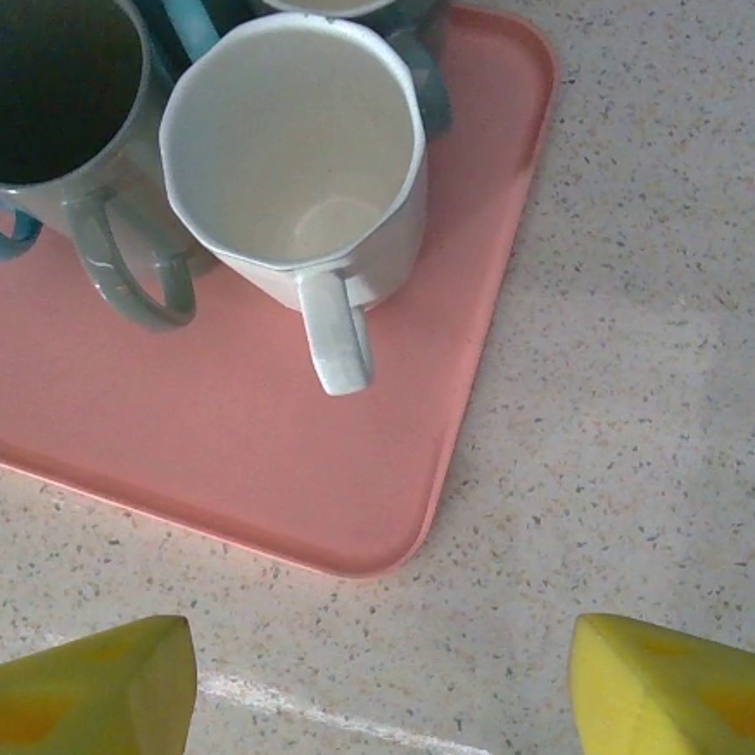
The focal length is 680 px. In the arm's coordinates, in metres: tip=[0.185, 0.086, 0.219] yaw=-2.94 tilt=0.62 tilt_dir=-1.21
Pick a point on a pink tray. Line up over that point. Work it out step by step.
Pink tray: at (204, 425)
Where the gripper would land: (432, 545)
Error right in the image ≈ -0.104 m
Error up in the image ≈ 0.055 m
Image right, in the arm's axes = (cos(yaw), sin(yaw)) = (cos(-2.94), sin(-2.94)) = (-0.980, -0.200)
Image up, in the arm's axes = (-sin(yaw), cos(yaw)) = (0.200, -0.980)
Move = error right × image right + error up × image up = -0.104 × (-0.980, -0.200) + 0.055 × (0.200, -0.980) = (0.113, -0.033) m
Target = tip + move = (0.185, 0.086) + (0.113, -0.033) = (0.298, 0.053) m
Length of the move = √(0.113² + (-0.033)²) = 0.118 m
Already lined up (within 0.02 m)? 0.118 ≥ 0.02, so no
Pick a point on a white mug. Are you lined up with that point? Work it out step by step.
White mug: at (292, 135)
Where the gripper would land: (432, 545)
Error right in the image ≈ -0.047 m
Error up in the image ≈ 0.159 m
Image right, in the arm's axes = (cos(yaw), sin(yaw)) = (cos(-2.94), sin(-2.94)) = (-0.980, -0.200)
Image up, in the arm's axes = (-sin(yaw), cos(yaw)) = (0.200, -0.980)
Move = error right × image right + error up × image up = -0.047 × (-0.980, -0.200) + 0.159 × (0.200, -0.980) = (0.078, -0.146) m
Target = tip + move = (0.185, 0.086) + (0.078, -0.146) = (0.263, -0.060) m
Length of the move = √(0.078² + (-0.146)²) = 0.166 m
Lined up (within 0.02 m)? 0.166 ≥ 0.02, so no
